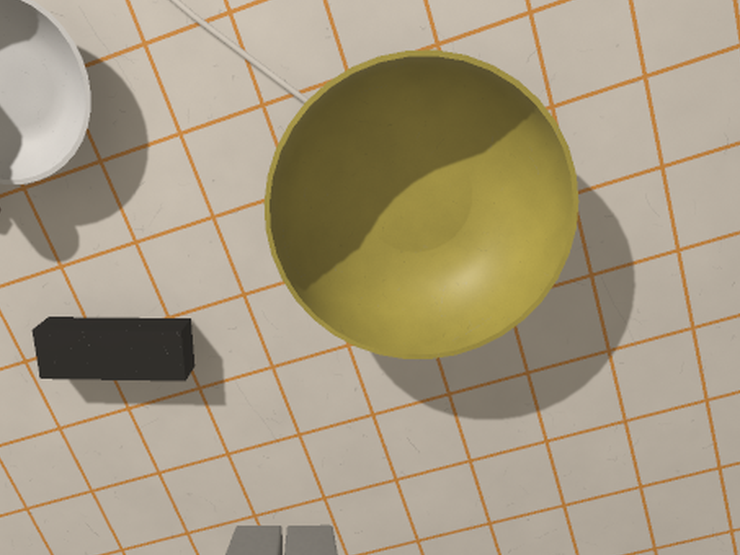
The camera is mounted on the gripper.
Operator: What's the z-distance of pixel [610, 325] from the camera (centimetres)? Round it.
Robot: 48 cm from the camera.
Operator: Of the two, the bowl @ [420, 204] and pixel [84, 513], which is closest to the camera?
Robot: That would be the bowl @ [420, 204].
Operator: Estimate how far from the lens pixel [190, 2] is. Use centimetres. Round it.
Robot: Maybe 43 cm.
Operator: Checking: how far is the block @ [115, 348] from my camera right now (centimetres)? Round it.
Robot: About 47 cm.
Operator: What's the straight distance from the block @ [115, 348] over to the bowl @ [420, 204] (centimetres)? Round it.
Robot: The distance is about 22 cm.
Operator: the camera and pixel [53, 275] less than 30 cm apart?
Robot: No.
